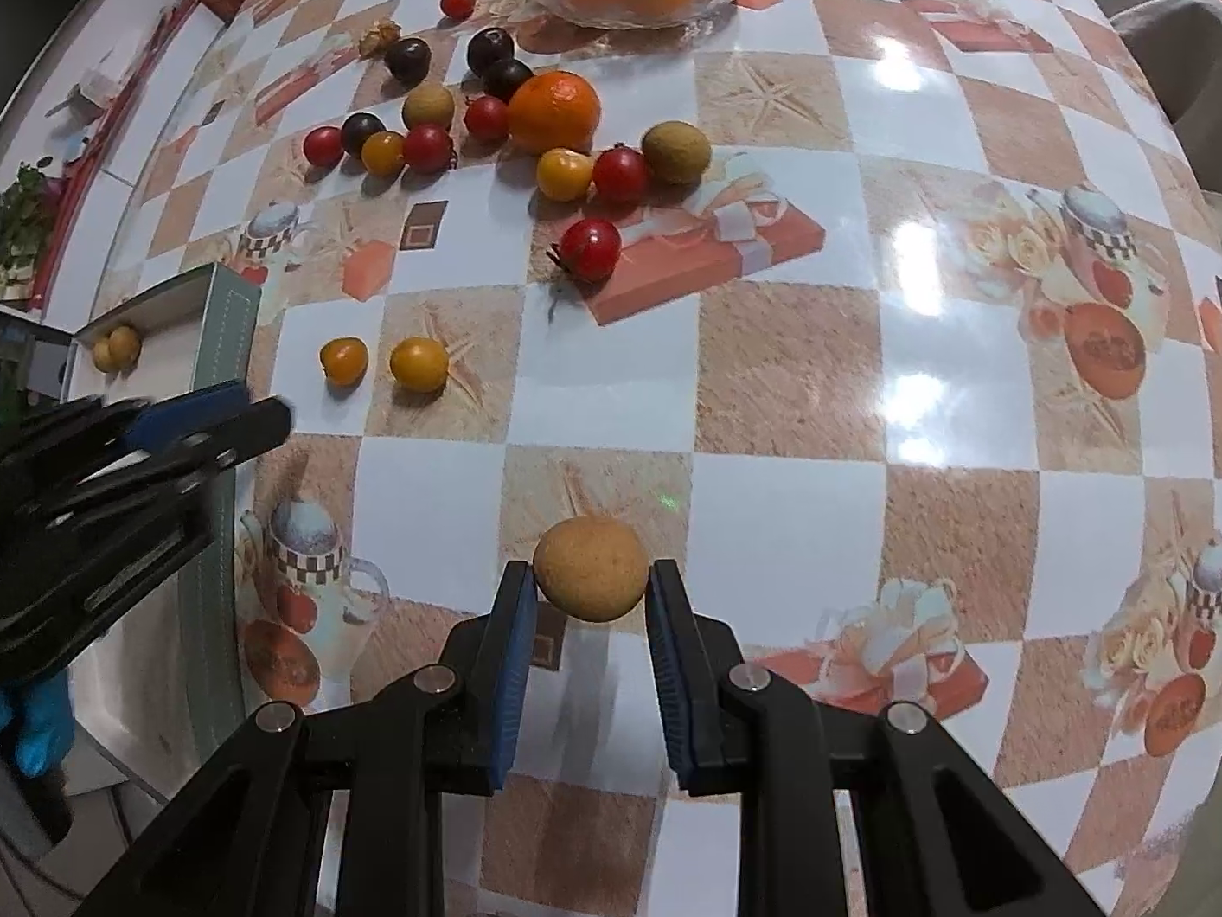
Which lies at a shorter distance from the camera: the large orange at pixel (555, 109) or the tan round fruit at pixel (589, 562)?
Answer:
the tan round fruit
